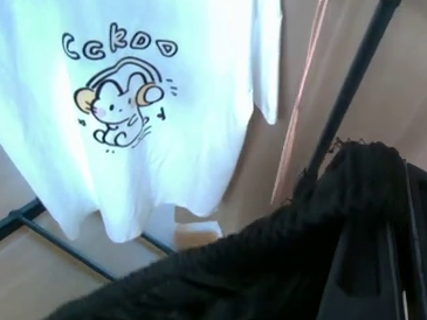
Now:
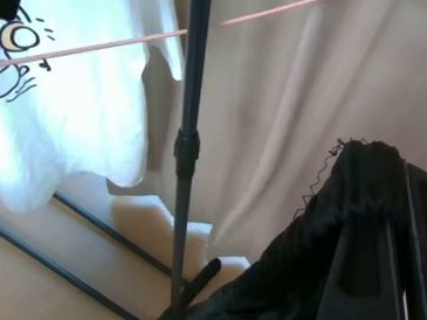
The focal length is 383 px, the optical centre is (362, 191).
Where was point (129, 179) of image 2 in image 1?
[207, 209]
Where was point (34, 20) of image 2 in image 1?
[164, 80]
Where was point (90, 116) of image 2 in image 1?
[188, 156]
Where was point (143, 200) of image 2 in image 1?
[203, 226]
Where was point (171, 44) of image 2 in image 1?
[273, 95]
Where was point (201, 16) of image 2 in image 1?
[354, 87]
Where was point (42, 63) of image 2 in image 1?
[160, 114]
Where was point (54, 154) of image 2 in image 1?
[149, 191]
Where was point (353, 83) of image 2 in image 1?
out of view
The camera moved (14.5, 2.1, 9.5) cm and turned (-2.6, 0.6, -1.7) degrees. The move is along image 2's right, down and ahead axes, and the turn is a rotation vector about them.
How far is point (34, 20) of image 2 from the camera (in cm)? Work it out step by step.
Same point in image 1: (164, 80)
Lens distortion: too large to triangulate
Depth by eye ≈ 58.4 cm
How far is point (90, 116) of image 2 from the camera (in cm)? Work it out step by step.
Same point in image 1: (188, 156)
Lens distortion: small
Without the rotation = (188, 156) rotated by (2.6, -0.6, 1.7) degrees = (184, 133)
Parallax in x = 184 − 90 = 94 px
Pixels from centre = 184 − 362 = -178 px
Depth = (focal length × move right − pixels from centre × move ahead) ÷ parallax = (383 × 14.5 − (-178) × 9.5) ÷ 94 = (5553.5 − (-1691)) ÷ 94 = 7244.5 ÷ 94 = 77.1 cm
